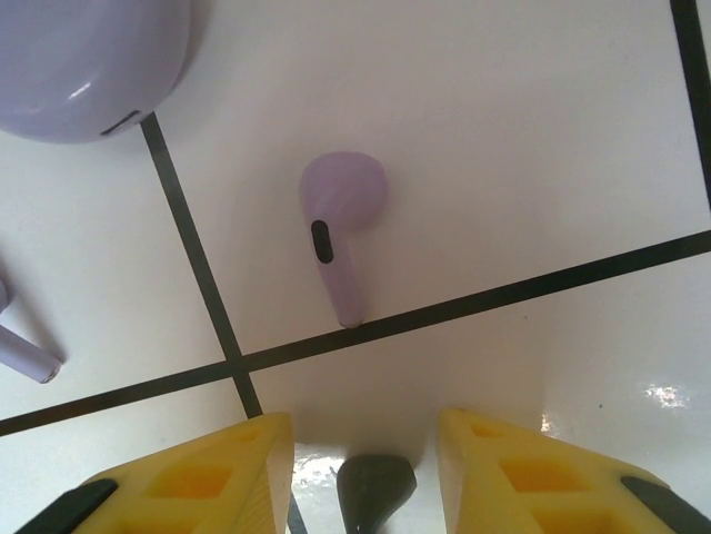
> Tell me the distance from the viewpoint to the lilac earbud at (x=339, y=228).
around 3 in
> Find the distance between pixel (x=377, y=114) and the camera.
around 3 in
> What's the distance to the black earbud at (x=377, y=490) from the camera position?
around 4 in
> the depth at pixel (x=482, y=105)?
around 3 in
> Report the point-to-point distance between the black earbud at (x=377, y=490) and pixel (x=377, y=114).
around 3 in
> Pixel (x=441, y=492) — depth?
around 4 in
> Range to pixel (x=358, y=105)?
around 3 in
> At what distance from the camera does pixel (x=388, y=176) appear?
around 3 in
